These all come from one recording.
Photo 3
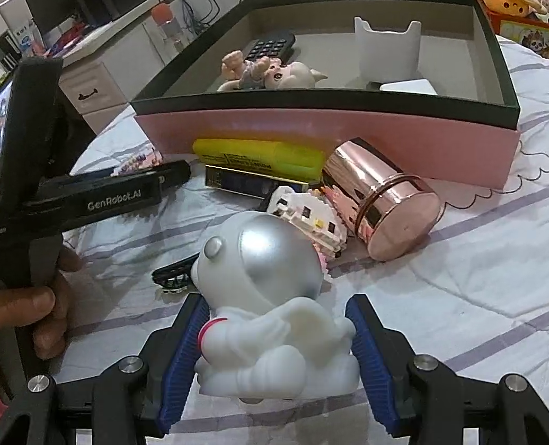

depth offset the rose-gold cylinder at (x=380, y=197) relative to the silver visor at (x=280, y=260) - 4.3 cm
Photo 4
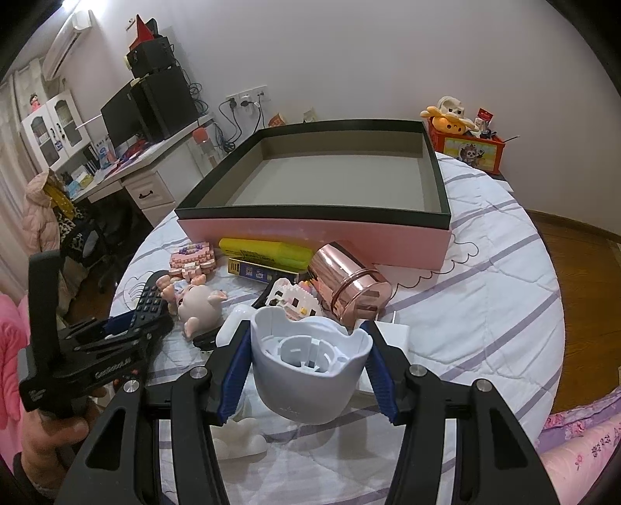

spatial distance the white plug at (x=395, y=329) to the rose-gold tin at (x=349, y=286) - 4.3 cm
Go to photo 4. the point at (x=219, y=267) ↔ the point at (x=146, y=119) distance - 115.0 cm
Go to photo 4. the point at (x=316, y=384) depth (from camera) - 8.8 cm
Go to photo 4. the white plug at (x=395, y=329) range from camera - 14.5 cm
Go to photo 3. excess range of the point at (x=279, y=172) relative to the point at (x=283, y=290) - 11.5 cm
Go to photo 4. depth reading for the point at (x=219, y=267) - 24.8 cm
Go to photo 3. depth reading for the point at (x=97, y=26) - 93.3 cm
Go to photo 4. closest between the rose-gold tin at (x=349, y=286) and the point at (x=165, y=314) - the rose-gold tin at (x=349, y=286)
